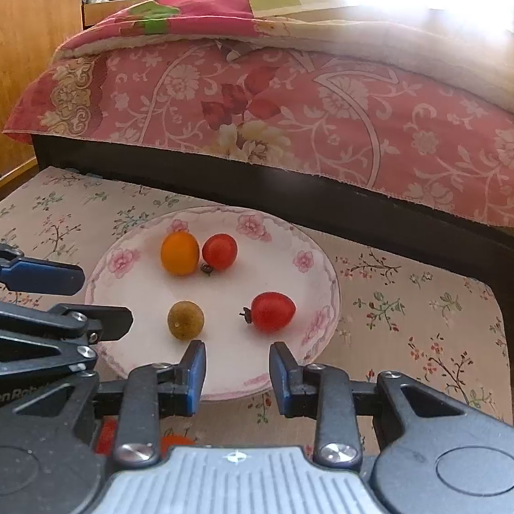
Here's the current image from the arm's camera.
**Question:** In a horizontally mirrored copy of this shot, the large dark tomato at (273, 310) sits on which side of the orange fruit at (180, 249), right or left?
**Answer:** Left.

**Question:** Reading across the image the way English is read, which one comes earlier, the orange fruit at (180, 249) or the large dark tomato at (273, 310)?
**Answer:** The orange fruit.

